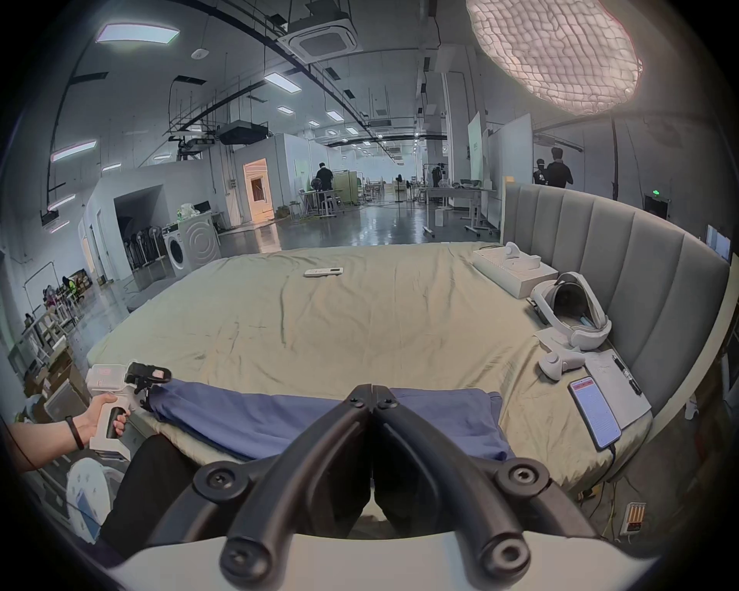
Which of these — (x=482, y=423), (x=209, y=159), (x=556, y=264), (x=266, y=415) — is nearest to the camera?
(x=482, y=423)

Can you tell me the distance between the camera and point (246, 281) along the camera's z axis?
2.920 ft

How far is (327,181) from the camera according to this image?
6.070 metres

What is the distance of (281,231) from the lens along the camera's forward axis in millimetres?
4814

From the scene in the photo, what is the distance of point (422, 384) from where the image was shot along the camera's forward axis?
37.5 cm

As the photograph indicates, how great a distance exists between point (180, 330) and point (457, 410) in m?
0.841

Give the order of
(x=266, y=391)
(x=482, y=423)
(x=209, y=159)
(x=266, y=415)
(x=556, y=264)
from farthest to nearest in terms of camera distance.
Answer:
1. (x=209, y=159)
2. (x=556, y=264)
3. (x=266, y=391)
4. (x=266, y=415)
5. (x=482, y=423)

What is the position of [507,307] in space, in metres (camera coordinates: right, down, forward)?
(0.400, 0.034, 0.556)

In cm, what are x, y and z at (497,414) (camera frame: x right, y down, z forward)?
(20.7, 19.1, 28.2)

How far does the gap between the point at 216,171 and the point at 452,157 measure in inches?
293.42

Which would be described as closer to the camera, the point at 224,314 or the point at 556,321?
the point at 556,321

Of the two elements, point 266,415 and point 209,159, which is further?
point 209,159

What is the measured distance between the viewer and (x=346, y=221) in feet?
15.860

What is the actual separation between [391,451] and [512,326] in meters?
0.547

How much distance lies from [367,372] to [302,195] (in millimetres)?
7216

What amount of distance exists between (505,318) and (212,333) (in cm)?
84.5

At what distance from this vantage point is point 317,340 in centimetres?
50.8

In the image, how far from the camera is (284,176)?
20.346 feet

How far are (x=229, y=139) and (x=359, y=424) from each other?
27.052ft

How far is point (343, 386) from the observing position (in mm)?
386

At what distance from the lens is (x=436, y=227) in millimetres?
3645

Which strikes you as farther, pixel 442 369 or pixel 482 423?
pixel 442 369

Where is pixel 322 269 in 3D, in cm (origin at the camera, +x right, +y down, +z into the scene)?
(-19.6, -10.9, 89.7)
